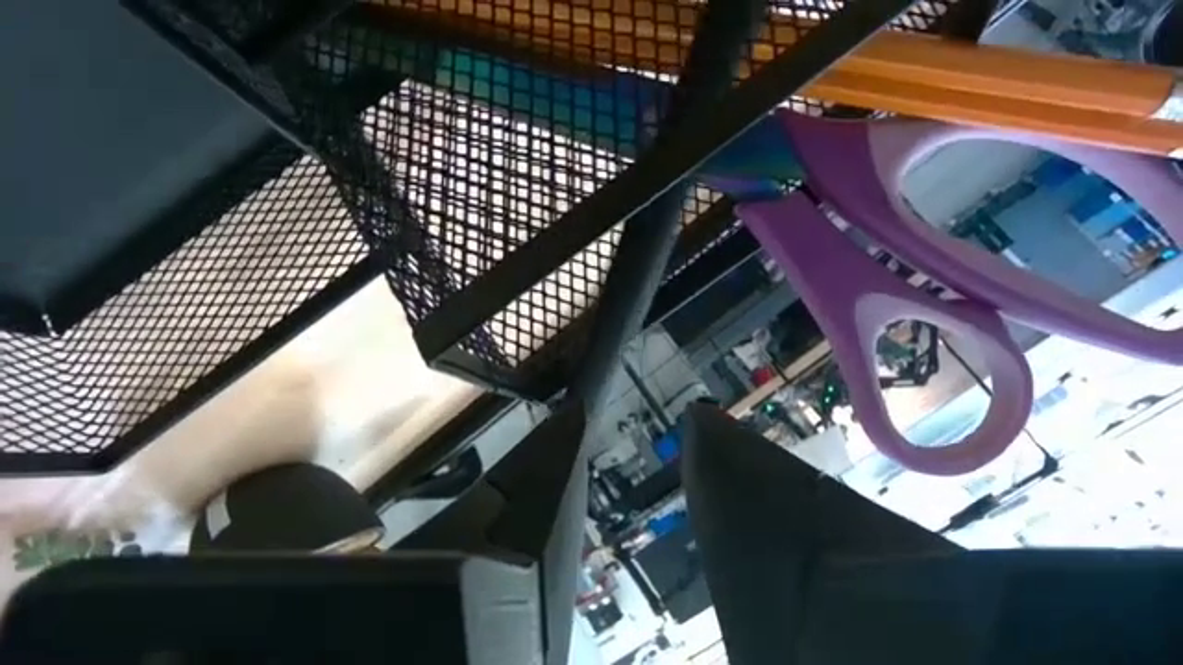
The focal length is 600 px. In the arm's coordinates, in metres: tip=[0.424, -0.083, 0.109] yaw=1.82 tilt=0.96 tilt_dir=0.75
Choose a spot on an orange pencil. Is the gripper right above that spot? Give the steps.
Orange pencil: at (962, 84)
Spot straight below the gripper: (358, 38)
Error right in the picture ~ 0.075 m
Error up in the picture ~ 0.030 m (measured parallel to the ground, though from here the point appears below the landing spot)
Picture right, in the arm's axes = (cos(yaw), sin(yaw)) = (cos(1.82), sin(1.82)) = (-0.247, 0.969)
Picture up, in the arm's axes = (-sin(yaw), cos(yaw)) = (-0.969, -0.247)
Move = error right * picture right + error up * picture up = 0.075 * (-0.247, 0.969) + 0.030 * (-0.969, -0.247) = (-0.048, 0.065) m
New position = tip + move = (0.424, -0.083) + (-0.048, 0.065) = (0.376, -0.018) m
Distance to move = sqrt((-0.048)**2 + 0.065**2) = 0.081 m
Lined up (within 0.02 m)? 0.081 >= 0.02, so no
